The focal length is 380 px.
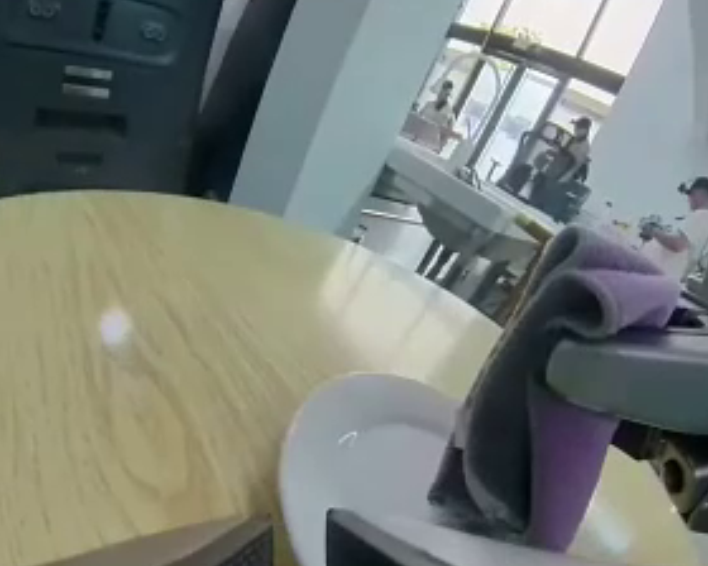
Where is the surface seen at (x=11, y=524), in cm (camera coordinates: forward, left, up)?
(7.5, 10.4, -7.3)

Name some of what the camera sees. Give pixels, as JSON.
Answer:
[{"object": "plate", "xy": [365, 430]}]

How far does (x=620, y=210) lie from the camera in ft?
14.697

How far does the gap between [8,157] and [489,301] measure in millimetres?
1049

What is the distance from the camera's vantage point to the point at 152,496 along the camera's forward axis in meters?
0.108

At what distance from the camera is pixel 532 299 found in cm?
13.2

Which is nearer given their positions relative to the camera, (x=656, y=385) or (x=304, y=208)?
(x=656, y=385)

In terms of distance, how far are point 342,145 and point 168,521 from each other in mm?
730

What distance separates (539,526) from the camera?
0.140 metres

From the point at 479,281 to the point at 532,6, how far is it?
659.8 centimetres

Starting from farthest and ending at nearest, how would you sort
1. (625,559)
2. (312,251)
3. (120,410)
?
1. (312,251)
2. (625,559)
3. (120,410)

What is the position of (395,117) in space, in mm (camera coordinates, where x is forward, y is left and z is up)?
(772, -90, 345)

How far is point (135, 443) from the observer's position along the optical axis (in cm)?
12.1

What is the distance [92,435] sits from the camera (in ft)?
0.374

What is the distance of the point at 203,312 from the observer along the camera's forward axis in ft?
0.670

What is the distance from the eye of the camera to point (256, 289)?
25.1 centimetres

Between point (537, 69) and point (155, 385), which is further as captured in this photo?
point (537, 69)

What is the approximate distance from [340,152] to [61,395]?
705 millimetres
